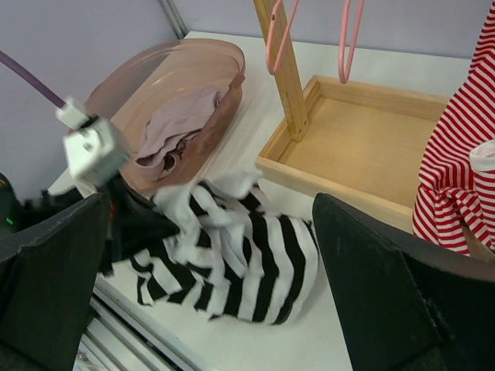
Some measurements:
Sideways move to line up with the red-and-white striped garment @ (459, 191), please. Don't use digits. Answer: thirty centimetres to the right
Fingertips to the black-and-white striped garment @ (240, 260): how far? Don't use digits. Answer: twenty-six centimetres
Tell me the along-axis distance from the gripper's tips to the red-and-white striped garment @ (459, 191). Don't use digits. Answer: sixteen centimetres
